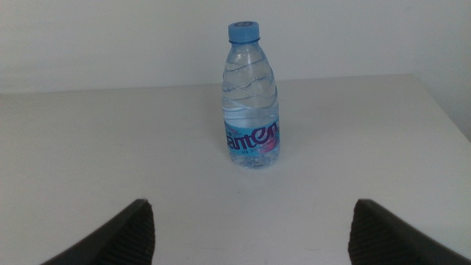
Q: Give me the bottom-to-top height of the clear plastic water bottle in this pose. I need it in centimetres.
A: 17 centimetres
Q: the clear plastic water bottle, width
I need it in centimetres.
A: 6 centimetres
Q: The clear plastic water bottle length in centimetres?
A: 17 centimetres
